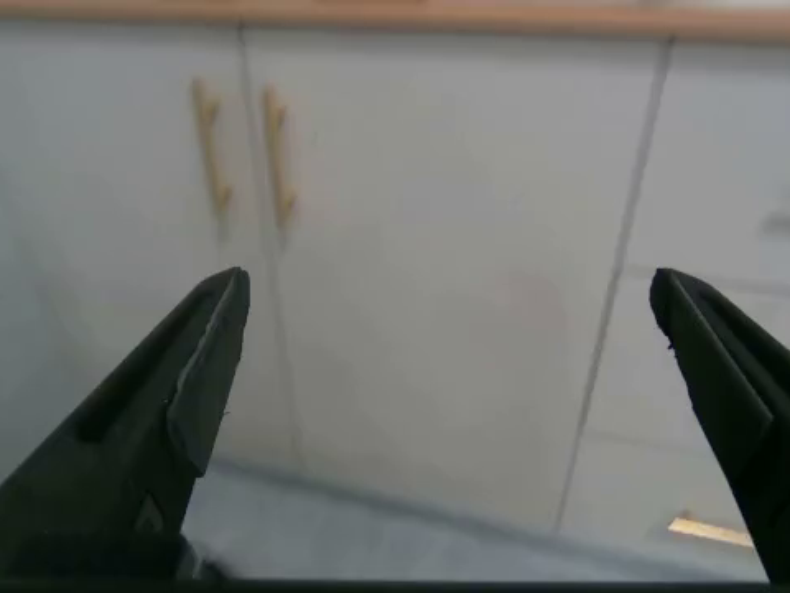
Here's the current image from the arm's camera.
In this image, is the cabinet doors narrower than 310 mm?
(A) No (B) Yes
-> A
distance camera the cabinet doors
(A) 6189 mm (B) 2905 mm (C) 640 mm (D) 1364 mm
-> C
